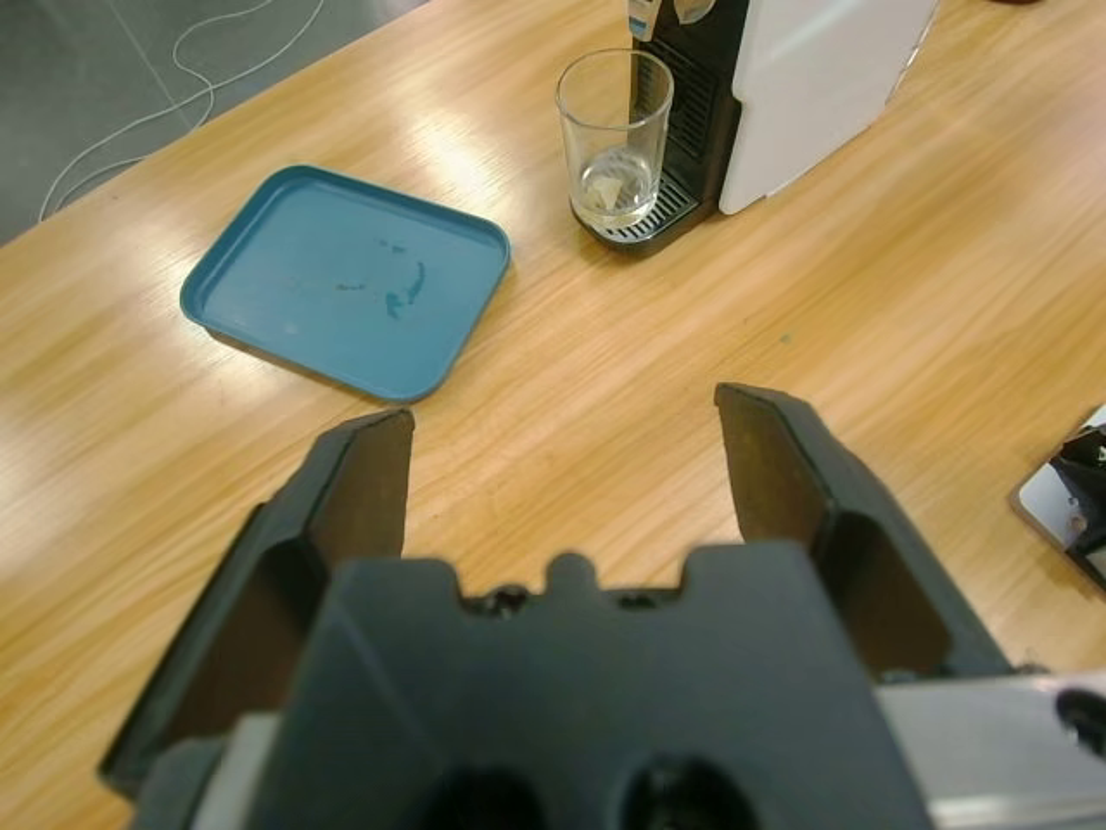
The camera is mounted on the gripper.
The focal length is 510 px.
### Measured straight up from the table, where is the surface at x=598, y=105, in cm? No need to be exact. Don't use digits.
eight centimetres

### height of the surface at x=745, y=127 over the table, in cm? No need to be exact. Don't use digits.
eight centimetres

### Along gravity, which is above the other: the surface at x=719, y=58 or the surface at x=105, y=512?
the surface at x=719, y=58

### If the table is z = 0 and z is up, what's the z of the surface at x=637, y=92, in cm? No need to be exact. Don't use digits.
nine centimetres

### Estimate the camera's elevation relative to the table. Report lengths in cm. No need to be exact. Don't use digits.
thirty-three centimetres

